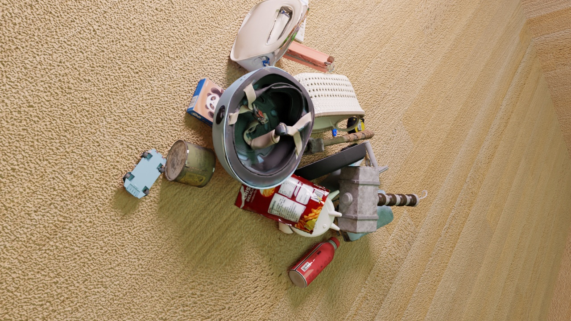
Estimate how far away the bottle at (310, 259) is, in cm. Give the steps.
Edges: (292, 283), (337, 238)
Actual size parallel to the image plane ≈ 17.4 cm
Size in pixels = √((337 − 292)² + (283 − 238)²) = 64 px
Focal length ≈ 410 px
Distance = focal length × actual size ÷ size in pixels = 410 × 17.4 ÷ 64 = 111.5 cm
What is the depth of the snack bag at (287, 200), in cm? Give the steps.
Edges: (242, 185), (319, 213)
Actual size parallel to the image plane ≈ 20.3 cm
Size in pixels = √((319 − 242)² + (213 − 185)²) = 82 px
Distance = focal length × actual size ÷ size in pixels = 410 × 20.3 ÷ 82 = 101.5 cm
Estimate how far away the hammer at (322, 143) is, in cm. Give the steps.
Edges: (306, 147), (374, 132)
Actual size parallel to the image plane ≈ 20.1 cm
Size in pixels = √((374 − 306)² + (147 − 132)²) = 70 px
Distance = focal length × actual size ÷ size in pixels = 410 × 20.1 ÷ 70 = 117.7 cm
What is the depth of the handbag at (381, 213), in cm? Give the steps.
Edges: (384, 192), (344, 240)
Actual size parallel to the image plane ≈ 18.9 cm
Size in pixels = √((384 − 344)² + (240 − 192)²) = 62 px
Distance = focal length × actual size ÷ size in pixels = 410 × 18.9 ÷ 62 = 125.0 cm
